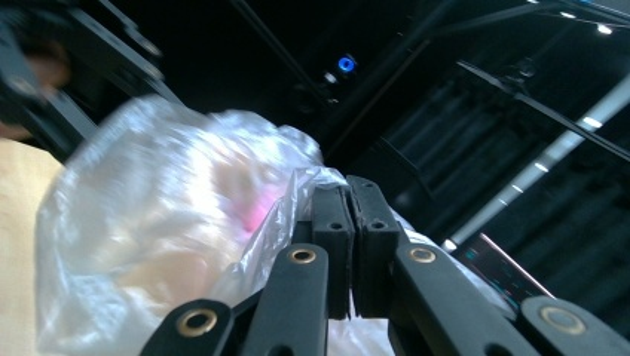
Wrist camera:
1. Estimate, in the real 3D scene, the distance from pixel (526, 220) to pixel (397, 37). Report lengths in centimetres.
Roughly 134.0 cm.
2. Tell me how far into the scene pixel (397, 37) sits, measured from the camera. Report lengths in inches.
Pixel (397, 37) sits about 62.6 in away.
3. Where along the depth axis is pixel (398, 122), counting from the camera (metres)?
2.470 m, roughly.
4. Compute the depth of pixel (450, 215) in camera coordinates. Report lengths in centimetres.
About 213.5 cm from the camera.
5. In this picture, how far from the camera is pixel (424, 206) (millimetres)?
Roughly 2201 mm from the viewpoint.
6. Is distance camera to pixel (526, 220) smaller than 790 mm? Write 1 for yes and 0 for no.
0
